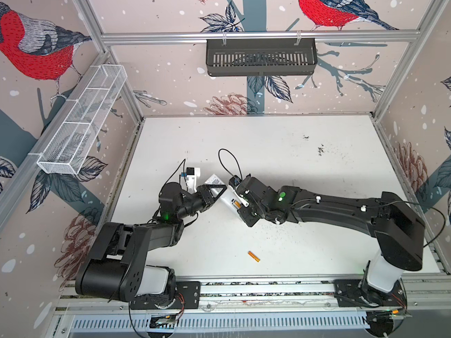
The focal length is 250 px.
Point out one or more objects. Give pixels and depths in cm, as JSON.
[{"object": "orange battery near front rail", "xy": [249, 252], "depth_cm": 82.8}, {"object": "white wire mesh basket", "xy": [69, 147], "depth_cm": 73.3}, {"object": "white perforated cable duct", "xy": [325, 322], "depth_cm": 70.3}]
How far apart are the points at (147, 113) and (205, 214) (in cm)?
65.7
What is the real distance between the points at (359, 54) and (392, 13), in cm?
18.3
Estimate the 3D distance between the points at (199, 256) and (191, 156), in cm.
42.2
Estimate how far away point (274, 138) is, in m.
1.159
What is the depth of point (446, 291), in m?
0.752
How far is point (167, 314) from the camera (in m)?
0.727
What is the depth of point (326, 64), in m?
1.087
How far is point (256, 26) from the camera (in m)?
0.971
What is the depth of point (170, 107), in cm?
126.8
